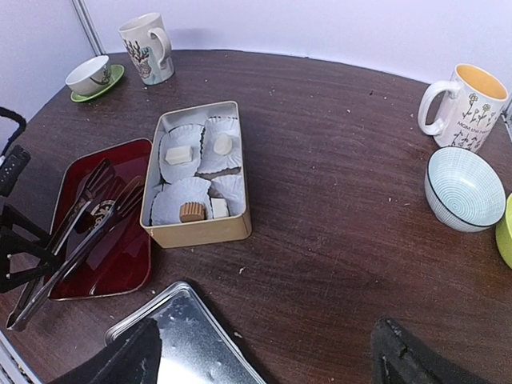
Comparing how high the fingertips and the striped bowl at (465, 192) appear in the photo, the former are lower.
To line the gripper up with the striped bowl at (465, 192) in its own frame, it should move 0.261 m right and 0.028 m down.
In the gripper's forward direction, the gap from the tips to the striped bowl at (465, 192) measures 0.195 m.
